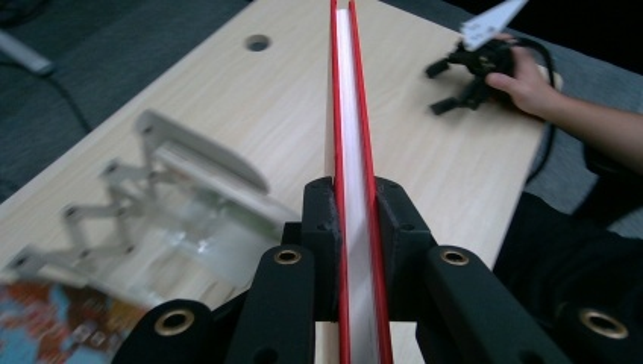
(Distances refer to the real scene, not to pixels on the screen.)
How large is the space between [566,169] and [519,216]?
0.917 m

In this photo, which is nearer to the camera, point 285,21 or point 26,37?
point 285,21

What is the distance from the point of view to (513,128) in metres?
0.537

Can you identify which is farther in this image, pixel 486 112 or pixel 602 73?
pixel 602 73

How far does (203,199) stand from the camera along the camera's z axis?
458 millimetres

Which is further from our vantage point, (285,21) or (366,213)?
(285,21)

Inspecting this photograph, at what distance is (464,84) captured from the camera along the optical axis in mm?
584

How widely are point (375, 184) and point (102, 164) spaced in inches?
20.13

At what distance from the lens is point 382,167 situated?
493 millimetres

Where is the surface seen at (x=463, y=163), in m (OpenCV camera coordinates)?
(0.219, -0.028, 0.501)

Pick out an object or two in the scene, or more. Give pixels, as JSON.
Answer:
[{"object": "wooden folding book rack", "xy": [167, 188]}]

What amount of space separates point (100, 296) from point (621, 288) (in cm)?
59.3

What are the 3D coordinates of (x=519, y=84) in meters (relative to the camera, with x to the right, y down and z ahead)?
(0.297, -0.145, 0.486)

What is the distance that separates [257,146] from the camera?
0.506 meters

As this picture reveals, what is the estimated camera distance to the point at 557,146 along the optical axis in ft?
4.310

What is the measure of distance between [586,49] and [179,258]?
1.647 m

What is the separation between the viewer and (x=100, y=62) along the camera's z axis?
4.845ft

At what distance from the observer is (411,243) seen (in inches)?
3.01
